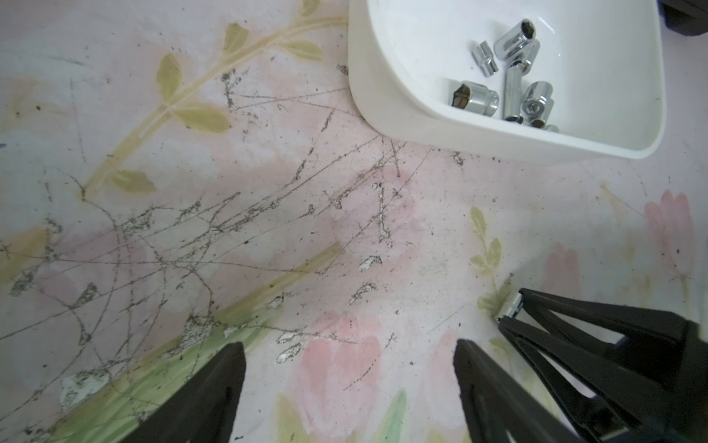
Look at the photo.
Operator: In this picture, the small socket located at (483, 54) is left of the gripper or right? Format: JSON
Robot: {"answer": "right"}
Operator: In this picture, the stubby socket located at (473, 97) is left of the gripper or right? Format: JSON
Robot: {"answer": "right"}
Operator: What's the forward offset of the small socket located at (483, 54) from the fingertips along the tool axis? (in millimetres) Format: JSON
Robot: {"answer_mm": 192}
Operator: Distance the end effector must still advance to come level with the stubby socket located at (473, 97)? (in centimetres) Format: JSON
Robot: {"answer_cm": 13.9}
